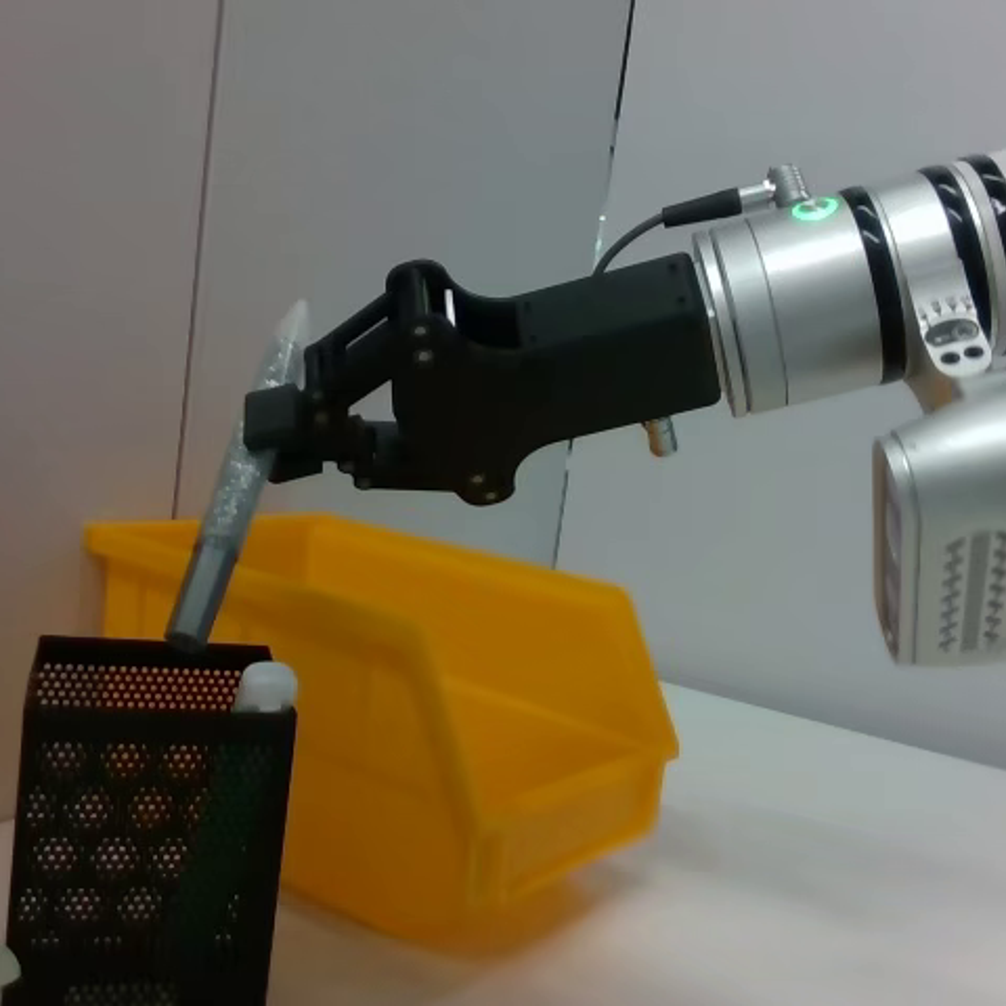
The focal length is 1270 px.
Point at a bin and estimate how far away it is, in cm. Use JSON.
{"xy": [485, 745], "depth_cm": 56.9}
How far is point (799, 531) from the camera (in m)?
0.865
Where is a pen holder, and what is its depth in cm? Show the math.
Location: (154, 786)
Opposite edges: (18, 817), (281, 837)
Size in pixels = sqrt((281 - 18)^2 + (837 - 817)^2) = 264 px
Actual size: about 6.9 cm
Depth = focal length * actual size / size in pixels = 1270 * 6.9 / 264 = 33.2 cm
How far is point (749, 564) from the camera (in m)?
0.883
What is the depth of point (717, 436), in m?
0.884
